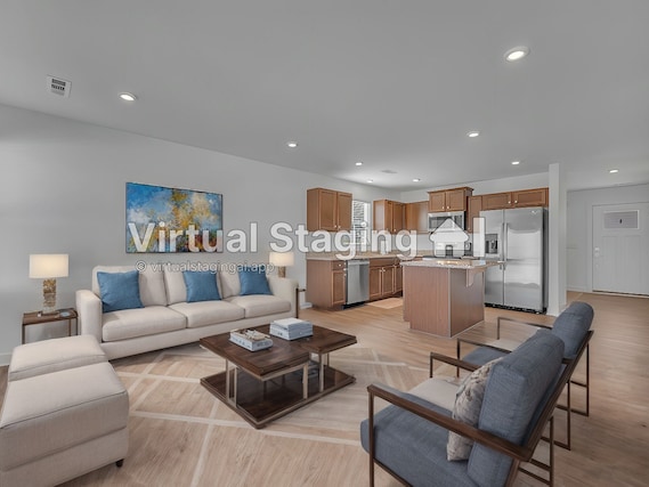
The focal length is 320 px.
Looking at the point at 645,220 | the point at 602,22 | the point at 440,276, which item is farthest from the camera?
the point at 645,220

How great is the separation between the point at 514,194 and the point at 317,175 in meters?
3.69

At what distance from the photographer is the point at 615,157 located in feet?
16.4

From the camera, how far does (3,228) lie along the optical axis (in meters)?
2.94

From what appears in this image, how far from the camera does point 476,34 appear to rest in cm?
205

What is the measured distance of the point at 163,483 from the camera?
5.18 ft

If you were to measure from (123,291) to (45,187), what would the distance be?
135 cm

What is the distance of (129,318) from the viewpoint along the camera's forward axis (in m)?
2.99

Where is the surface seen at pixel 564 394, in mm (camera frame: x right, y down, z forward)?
(1934, 1222, 2673)

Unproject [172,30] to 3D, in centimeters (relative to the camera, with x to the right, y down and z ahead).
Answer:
(-96, -134, 194)

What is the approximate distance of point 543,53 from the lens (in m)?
2.25

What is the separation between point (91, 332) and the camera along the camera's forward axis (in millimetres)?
2773

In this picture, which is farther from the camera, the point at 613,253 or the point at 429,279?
the point at 613,253

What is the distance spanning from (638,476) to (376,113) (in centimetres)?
318

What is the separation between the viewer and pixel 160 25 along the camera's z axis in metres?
1.89

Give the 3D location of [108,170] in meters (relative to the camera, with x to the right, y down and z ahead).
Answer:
(-2.54, -0.86, 3.59)

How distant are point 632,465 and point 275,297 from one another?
342 cm

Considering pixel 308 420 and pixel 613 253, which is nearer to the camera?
pixel 308 420

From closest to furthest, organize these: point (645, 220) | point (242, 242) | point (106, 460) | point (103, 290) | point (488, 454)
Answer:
point (488, 454)
point (106, 460)
point (103, 290)
point (242, 242)
point (645, 220)

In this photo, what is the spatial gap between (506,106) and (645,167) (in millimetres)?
4404

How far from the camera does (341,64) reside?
7.77 feet

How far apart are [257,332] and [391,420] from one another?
4.97ft

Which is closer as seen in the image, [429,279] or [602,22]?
[602,22]
